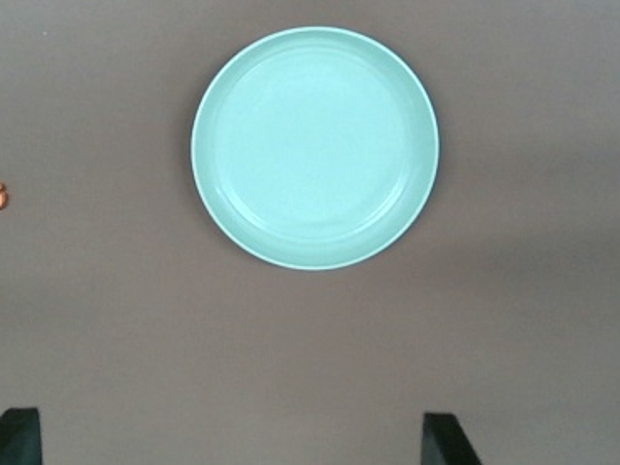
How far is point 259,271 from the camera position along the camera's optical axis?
57.2 cm

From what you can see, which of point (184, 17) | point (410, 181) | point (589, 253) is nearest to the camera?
point (184, 17)

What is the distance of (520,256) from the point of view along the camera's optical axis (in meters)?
0.574

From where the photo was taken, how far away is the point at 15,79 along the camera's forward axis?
1.689 ft

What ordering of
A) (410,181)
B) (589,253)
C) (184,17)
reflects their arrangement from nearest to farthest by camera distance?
(184,17) < (410,181) < (589,253)

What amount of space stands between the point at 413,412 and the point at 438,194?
0.685 feet

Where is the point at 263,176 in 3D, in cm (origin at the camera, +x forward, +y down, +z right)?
(54.1, -4.7, -4.0)

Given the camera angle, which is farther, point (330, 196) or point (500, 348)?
point (500, 348)

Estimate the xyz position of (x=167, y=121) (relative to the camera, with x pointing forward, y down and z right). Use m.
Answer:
(0.529, -0.093, -0.118)

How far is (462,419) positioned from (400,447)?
6.4cm

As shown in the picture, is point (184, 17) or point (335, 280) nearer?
point (184, 17)

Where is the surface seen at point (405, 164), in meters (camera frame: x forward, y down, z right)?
(0.537, -0.056, 0.078)

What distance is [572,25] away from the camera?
0.517 m

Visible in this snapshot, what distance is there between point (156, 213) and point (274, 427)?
0.232 meters

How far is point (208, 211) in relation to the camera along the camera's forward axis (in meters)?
0.553

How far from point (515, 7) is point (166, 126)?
0.298 meters

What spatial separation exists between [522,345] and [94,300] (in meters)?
0.387

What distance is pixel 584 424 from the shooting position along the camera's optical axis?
626mm

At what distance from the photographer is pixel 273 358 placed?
59.7cm

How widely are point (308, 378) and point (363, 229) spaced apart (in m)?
0.153

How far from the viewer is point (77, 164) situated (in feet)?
1.765

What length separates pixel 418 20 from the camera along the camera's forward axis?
0.512m
